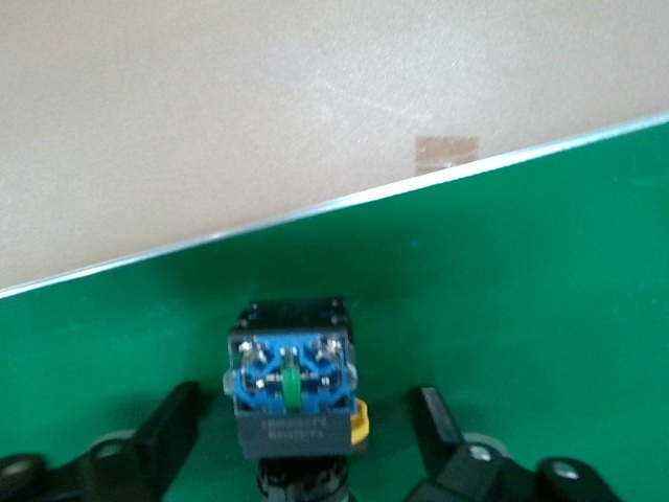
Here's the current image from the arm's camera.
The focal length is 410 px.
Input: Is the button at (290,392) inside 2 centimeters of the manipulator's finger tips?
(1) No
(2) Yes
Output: 1
